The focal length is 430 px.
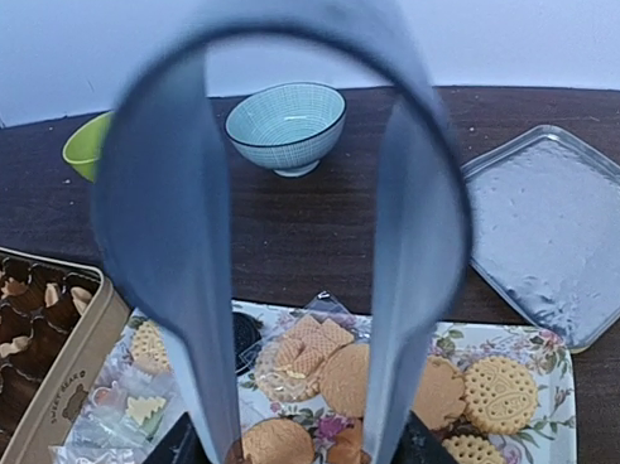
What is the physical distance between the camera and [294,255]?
1.095 feet

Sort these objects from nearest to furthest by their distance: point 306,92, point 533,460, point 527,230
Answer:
point 533,460, point 527,230, point 306,92

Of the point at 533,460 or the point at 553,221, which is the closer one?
the point at 533,460

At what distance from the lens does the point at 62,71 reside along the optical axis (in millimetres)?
597

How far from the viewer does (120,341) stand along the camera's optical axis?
0.28 metres

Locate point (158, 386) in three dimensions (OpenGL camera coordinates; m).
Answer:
(-0.096, -0.101, -0.253)

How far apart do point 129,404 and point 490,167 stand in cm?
34.6

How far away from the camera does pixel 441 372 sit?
0.22 m

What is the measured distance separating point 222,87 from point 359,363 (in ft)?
1.51

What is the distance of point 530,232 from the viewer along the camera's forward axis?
303mm

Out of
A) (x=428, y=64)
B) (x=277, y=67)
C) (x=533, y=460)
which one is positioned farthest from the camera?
(x=277, y=67)

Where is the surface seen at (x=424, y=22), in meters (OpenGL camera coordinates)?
(0.140, 0.248, -0.457)

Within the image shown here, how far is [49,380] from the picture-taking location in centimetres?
21.6

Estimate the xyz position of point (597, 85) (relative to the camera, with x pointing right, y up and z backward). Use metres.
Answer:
(0.386, 0.187, -0.458)

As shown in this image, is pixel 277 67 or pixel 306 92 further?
pixel 277 67

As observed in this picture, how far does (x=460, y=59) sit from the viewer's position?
483mm

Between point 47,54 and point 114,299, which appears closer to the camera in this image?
point 114,299

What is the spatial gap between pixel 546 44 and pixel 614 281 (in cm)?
33.2

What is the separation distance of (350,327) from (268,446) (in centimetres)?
8.8

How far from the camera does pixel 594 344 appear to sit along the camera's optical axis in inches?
9.09

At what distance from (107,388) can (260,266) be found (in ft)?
0.48

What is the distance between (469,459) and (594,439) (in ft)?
0.26

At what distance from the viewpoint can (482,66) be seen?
1.579 feet
